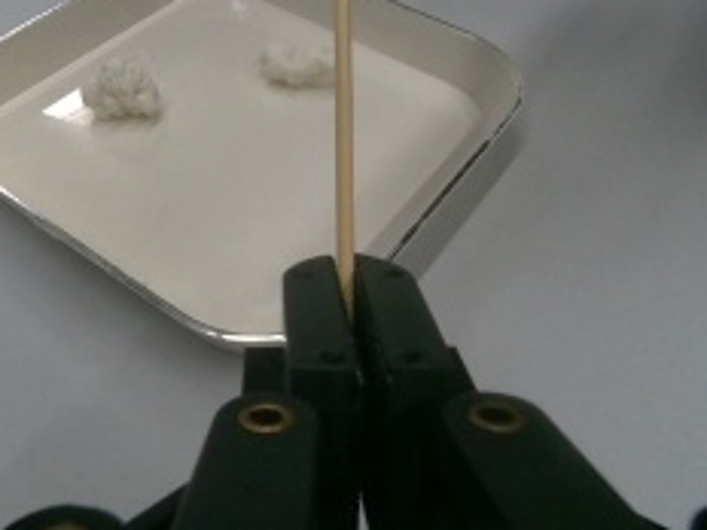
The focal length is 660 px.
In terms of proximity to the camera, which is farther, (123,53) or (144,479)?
(123,53)

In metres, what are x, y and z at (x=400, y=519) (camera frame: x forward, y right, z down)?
(0.077, 0.005, 0.029)

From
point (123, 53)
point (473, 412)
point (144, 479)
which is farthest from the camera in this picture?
point (123, 53)

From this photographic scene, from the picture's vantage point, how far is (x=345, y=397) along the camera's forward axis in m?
0.077

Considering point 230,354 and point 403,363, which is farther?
point 230,354

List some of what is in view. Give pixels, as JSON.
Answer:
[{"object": "stick", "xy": [342, 89]}]

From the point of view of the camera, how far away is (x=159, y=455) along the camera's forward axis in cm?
14.8

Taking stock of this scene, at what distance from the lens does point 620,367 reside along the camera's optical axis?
0.181m

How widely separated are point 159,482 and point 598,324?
12.3 centimetres

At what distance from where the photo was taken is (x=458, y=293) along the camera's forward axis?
19.0 centimetres

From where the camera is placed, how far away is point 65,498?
13.9 cm

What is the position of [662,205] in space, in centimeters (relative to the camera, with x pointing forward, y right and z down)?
(22.3, 9.7, -1.9)

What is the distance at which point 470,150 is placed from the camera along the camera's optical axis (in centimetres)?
22.3

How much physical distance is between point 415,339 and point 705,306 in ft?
0.482

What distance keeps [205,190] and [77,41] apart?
0.083m

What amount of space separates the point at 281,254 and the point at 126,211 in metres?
0.048

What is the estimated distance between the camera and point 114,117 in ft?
0.693

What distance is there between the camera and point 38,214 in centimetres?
16.3
